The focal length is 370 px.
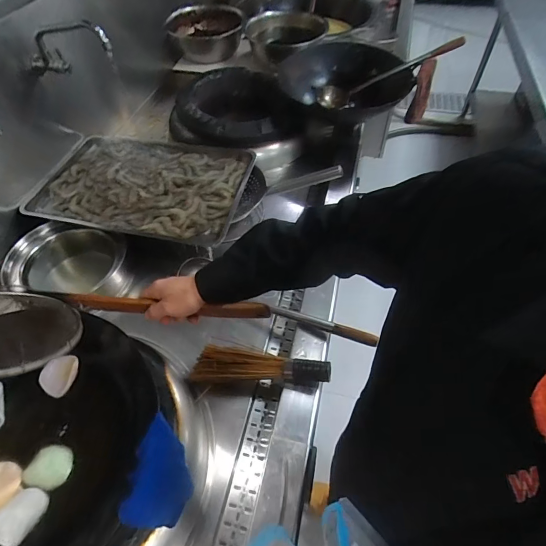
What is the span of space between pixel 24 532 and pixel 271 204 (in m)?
0.897

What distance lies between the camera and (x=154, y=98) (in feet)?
4.740

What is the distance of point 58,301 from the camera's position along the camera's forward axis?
1.988 ft

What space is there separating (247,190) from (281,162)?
0.823 ft

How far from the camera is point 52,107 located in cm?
115.2

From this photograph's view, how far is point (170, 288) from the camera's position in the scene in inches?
21.58

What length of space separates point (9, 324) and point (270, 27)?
1.557 meters

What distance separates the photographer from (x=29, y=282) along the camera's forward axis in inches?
38.32

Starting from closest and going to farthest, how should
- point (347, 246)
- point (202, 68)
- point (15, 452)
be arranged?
1. point (347, 246)
2. point (15, 452)
3. point (202, 68)

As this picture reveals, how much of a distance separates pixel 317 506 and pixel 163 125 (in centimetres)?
150.6

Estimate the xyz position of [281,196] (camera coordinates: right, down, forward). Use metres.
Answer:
(0.024, -0.223, 1.098)

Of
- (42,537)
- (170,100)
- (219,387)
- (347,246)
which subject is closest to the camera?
(347,246)

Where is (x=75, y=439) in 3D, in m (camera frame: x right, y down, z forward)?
(-0.335, 0.283, 0.636)

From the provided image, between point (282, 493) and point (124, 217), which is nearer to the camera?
point (282, 493)

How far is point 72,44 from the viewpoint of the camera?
1.167 meters

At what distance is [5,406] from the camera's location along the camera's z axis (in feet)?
2.186

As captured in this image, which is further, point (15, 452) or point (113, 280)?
point (113, 280)

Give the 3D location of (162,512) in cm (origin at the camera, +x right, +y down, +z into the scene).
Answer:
(-15.8, 34.3, 53.6)

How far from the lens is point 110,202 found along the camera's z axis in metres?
1.030

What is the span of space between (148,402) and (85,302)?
21.7cm

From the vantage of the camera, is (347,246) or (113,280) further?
(113,280)

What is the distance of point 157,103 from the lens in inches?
57.45

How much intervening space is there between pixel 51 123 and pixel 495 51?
2.347m
